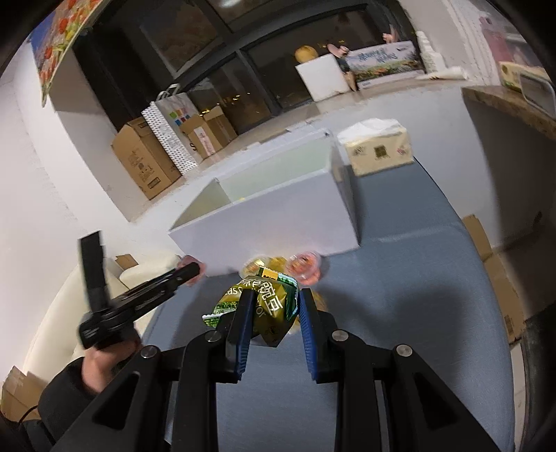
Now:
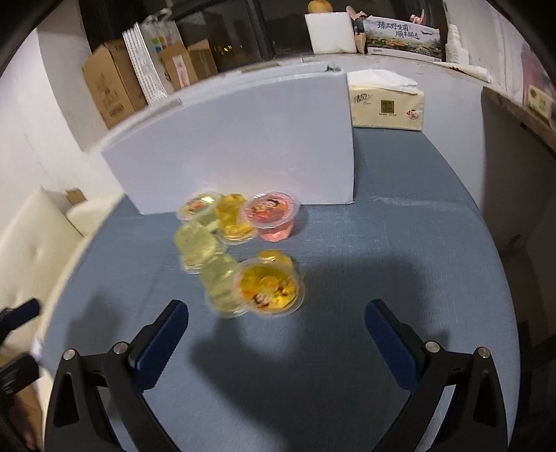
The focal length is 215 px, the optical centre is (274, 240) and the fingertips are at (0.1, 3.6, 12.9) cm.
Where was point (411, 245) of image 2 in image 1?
[399, 272]
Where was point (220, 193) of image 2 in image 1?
[268, 257]
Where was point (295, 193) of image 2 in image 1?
[316, 250]
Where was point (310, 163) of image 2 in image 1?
[322, 228]
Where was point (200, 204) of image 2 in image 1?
[255, 267]
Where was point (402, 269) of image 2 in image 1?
[392, 294]
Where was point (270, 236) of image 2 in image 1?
[305, 282]
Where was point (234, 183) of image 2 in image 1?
[275, 247]
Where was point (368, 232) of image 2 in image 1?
[369, 268]
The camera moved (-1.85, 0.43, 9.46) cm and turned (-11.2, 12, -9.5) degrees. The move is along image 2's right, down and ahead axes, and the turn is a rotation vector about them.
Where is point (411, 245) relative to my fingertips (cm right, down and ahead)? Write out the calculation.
Same point in image 1: (399, 272)
Lens distortion: large, but it mostly cancels out here
Corrected for the turn = (399, 272) rotated by (11.2, -12, 9.5) degrees = (340, 243)
Parallax in x = 340 − 411 = -71 px
Pixels from centre = 340 − 274 = 66 px
Depth = (focal length × move right − pixels from centre × move ahead) ÷ parallax = (215 × (-1.85) − 66 × 9.46) ÷ (-71) = (-397.75 − 624.36) ÷ (-71) = -1022.11 ÷ (-71) = 14.4 cm
Right of the camera ≈ 10.8 cm
Down from the camera ≈ 0.4 cm
From the fingertips = (right, down, depth) − fingertips = (10.8, 0.4, 14.4) − (0.1, 3.6, 12.9) = (10.7, -3.2, 1.5) cm
Would closing now pinch that exact spot? no
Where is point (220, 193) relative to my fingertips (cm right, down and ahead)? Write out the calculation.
Same point in image 1: (268, 257)
Lens distortion: too large to triangulate
Depth by eye ≈ 21.7 cm
Right of the camera ≈ -5.6 cm
Down from the camera ≈ -4.9 cm
From the fingertips = (right, down, depth) − fingertips = (-5.6, -4.9, 21.7) − (0.1, 3.6, 12.9) = (-5.7, -8.5, 8.8) cm
Would closing now pinch that exact spot? no
